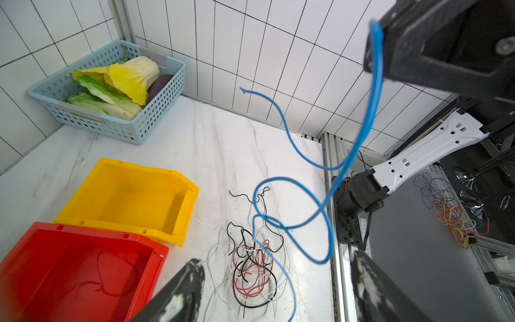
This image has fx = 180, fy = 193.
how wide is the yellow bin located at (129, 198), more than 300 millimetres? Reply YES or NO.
NO
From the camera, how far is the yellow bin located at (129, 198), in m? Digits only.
0.379
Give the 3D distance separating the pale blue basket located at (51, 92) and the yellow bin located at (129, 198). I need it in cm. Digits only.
28.7
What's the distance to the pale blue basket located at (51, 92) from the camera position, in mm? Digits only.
400
